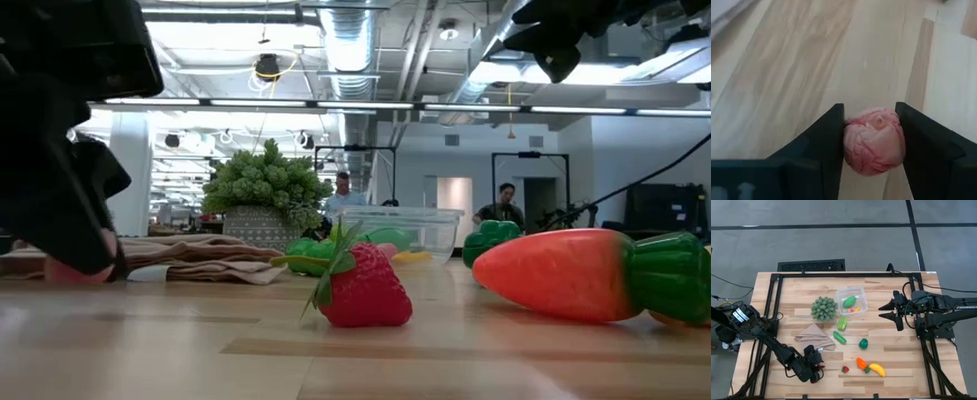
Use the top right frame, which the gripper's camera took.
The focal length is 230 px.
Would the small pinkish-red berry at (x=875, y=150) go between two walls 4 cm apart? Yes
